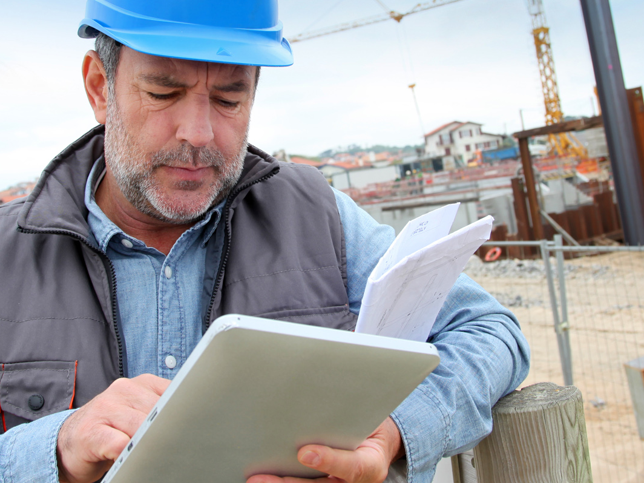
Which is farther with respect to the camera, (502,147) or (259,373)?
(502,147)

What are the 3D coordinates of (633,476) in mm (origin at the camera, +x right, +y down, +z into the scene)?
(2314, 1751, 4873)

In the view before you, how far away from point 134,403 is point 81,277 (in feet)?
1.69

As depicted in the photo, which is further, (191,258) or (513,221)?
(513,221)

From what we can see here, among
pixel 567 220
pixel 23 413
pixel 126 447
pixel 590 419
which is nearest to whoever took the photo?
pixel 126 447

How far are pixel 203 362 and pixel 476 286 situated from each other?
1.02 m

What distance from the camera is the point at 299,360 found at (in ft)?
2.41

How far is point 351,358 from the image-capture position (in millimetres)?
757

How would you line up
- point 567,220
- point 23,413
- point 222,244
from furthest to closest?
point 567,220
point 222,244
point 23,413

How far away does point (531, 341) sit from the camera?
9.41 metres

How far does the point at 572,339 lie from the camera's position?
9127mm

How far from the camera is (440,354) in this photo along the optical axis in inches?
56.1

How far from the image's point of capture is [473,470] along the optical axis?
1526mm

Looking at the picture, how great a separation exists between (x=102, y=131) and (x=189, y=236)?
0.48 meters

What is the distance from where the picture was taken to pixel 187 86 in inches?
53.9

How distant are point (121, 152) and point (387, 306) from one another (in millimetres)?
774

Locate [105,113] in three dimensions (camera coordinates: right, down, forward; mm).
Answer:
(-542, -319, 1585)

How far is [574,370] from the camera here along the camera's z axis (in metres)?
7.55

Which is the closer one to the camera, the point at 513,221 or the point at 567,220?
the point at 567,220

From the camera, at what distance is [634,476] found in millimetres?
4873

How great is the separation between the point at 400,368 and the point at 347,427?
15cm

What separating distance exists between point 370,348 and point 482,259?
15470mm

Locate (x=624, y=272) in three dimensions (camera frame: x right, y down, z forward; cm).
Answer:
(582, 60, 1259)
